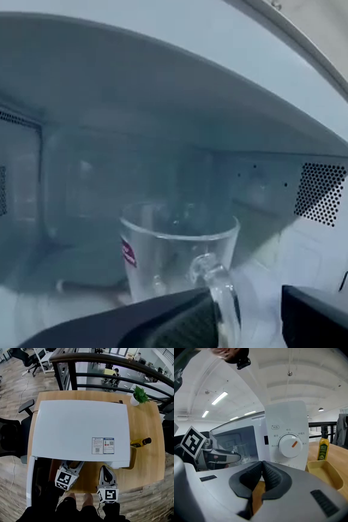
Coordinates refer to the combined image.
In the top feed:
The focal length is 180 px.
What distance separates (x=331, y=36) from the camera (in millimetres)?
2208

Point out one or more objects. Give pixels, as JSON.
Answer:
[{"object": "handle", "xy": [222, 302]}, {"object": "clear glass cup", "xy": [173, 248]}]

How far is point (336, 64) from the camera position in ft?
9.206

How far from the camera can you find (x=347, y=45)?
212.5cm

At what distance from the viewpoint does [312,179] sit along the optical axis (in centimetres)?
15.0
